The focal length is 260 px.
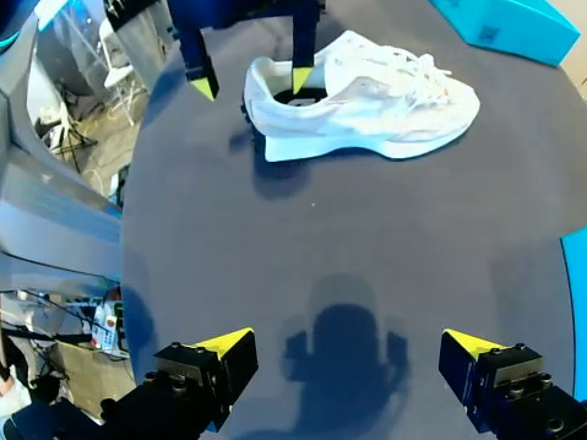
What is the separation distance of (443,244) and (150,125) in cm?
50.2

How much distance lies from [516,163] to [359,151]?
0.233 meters

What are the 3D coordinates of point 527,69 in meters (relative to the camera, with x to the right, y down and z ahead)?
(0.462, -0.347, 0.303)

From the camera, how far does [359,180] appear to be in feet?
0.957

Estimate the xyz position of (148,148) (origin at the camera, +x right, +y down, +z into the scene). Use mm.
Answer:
(-252, -122, 381)

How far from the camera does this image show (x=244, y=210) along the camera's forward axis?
0.309m

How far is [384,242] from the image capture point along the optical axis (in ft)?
0.871

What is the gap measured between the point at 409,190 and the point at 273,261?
0.578 ft

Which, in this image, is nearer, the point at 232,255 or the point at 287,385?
the point at 287,385

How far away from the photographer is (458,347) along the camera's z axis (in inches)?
3.34

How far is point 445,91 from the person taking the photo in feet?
0.754

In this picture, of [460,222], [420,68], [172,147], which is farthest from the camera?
[172,147]

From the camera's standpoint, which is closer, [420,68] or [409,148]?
[420,68]

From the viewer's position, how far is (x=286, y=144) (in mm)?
286

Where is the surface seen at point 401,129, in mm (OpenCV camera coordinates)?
(112, -101, 249)

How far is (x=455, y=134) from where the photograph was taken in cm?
25.4

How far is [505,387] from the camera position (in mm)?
49

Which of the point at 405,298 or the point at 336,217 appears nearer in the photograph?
the point at 405,298

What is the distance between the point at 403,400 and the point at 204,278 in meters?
0.269

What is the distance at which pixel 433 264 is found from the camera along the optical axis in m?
0.247

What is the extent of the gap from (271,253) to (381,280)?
12.4 cm

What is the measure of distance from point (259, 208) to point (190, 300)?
141 mm

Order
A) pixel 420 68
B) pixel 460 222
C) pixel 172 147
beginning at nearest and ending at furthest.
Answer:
pixel 420 68 → pixel 460 222 → pixel 172 147
